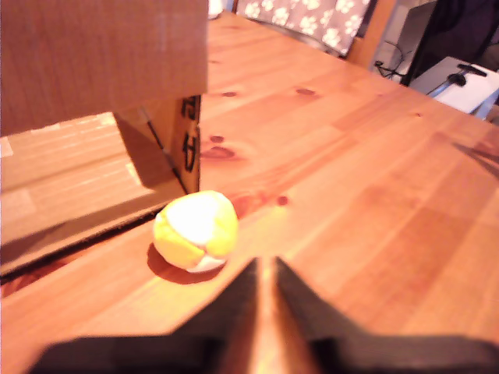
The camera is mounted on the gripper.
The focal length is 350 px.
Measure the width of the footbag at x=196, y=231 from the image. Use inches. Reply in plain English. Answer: The breadth of the footbag at x=196, y=231 is about 2.3 inches.
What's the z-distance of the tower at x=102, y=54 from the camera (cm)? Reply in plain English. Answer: The depth of the tower at x=102, y=54 is 18.0 centimetres.
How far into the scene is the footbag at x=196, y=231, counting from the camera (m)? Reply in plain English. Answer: From where the picture was taken, the footbag at x=196, y=231 is about 0.220 metres away.
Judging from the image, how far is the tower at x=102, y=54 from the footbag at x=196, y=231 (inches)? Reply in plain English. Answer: A straight line from the tower at x=102, y=54 to the footbag at x=196, y=231 would be 4.4 inches long.
